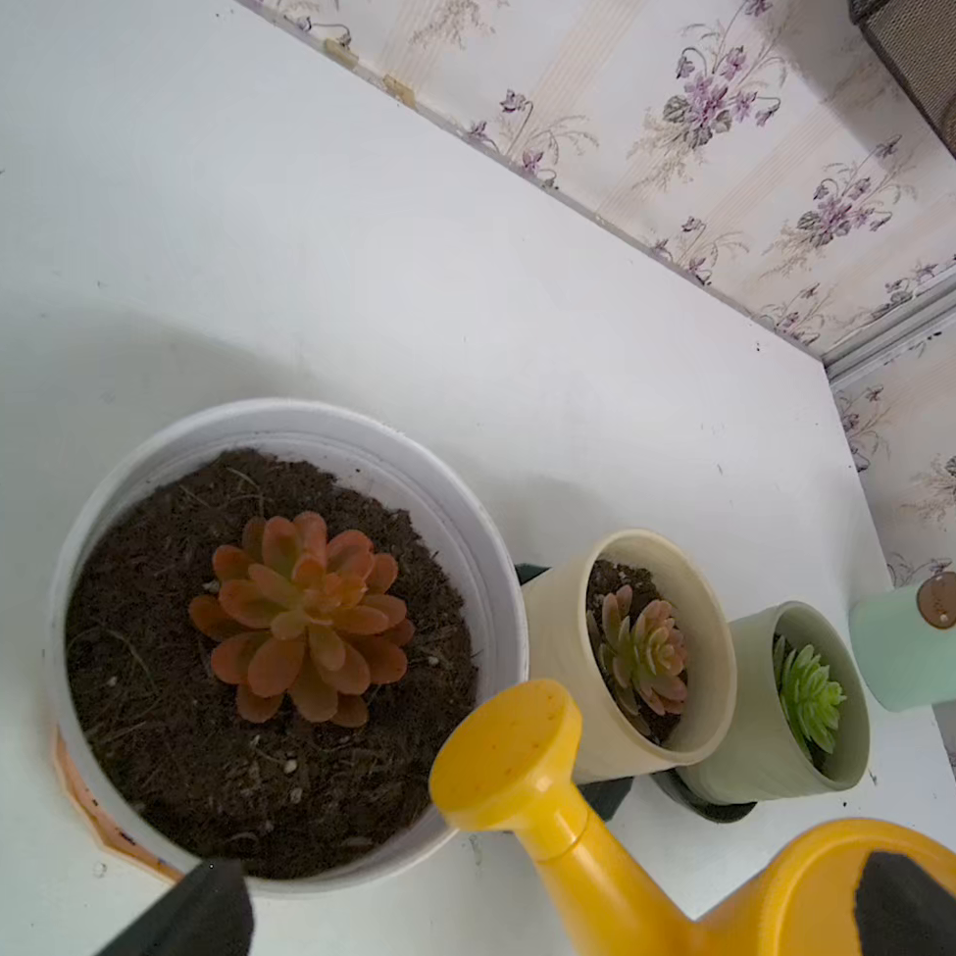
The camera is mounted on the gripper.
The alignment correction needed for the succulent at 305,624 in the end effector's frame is 7.1cm left and 2.1cm down.
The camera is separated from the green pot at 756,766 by 36.3cm.
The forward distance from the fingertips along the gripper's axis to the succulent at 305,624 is 9.1cm.
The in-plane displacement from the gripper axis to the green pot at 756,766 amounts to 10.9cm right and 19.1cm down.
